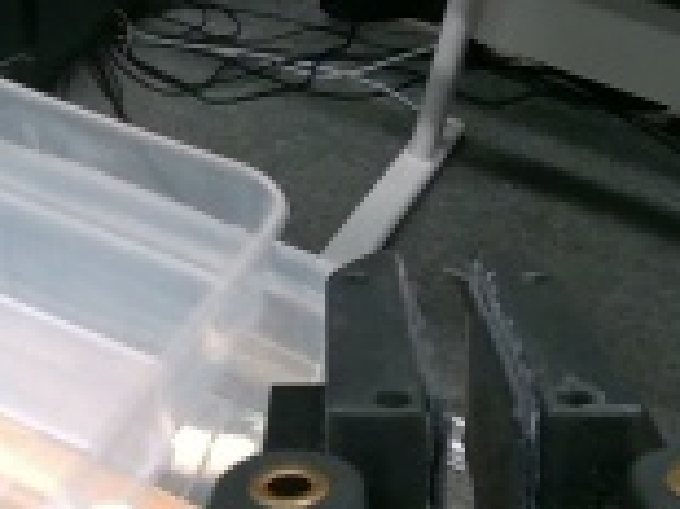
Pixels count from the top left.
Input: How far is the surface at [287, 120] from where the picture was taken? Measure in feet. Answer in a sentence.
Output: I'd say 5.5 feet.
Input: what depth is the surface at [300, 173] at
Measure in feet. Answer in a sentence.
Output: I'd estimate 5.2 feet.
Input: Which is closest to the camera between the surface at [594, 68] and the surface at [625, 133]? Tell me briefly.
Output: The surface at [594, 68], by the look of it.
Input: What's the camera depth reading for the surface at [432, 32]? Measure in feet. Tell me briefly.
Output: Roughly 6.5 feet.
